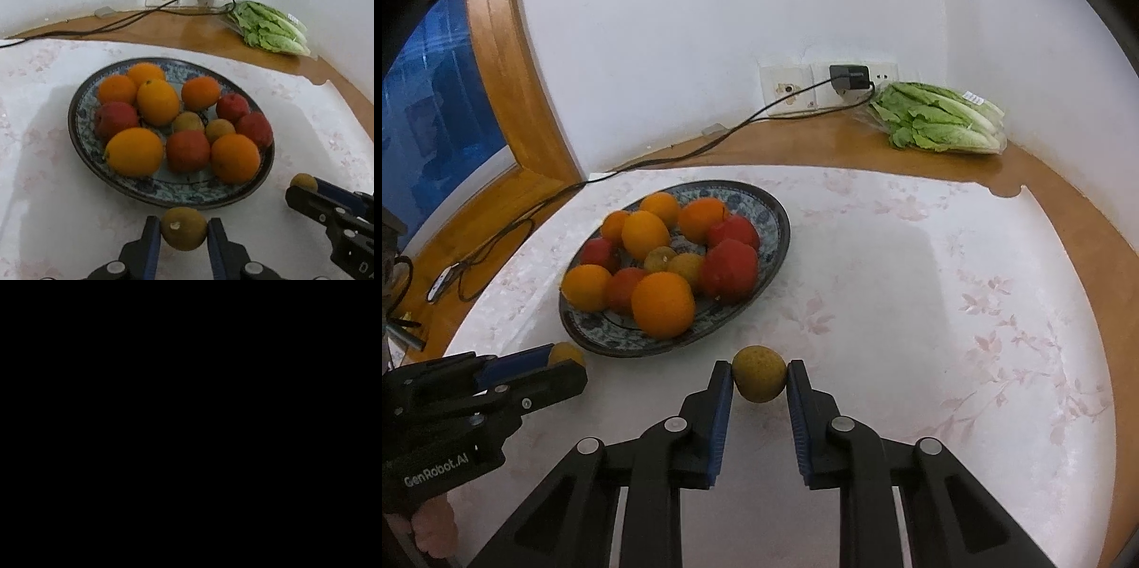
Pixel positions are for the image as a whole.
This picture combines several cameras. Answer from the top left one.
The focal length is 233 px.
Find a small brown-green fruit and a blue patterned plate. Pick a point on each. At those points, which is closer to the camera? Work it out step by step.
Small brown-green fruit: pixel (183, 233), depth ≈ 11.0 cm
Blue patterned plate: pixel (85, 140), depth ≈ 15.5 cm
Depths: 11.0 < 15.5
Answer: small brown-green fruit
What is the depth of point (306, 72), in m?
0.398
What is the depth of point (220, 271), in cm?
8.5
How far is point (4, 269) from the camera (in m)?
0.100
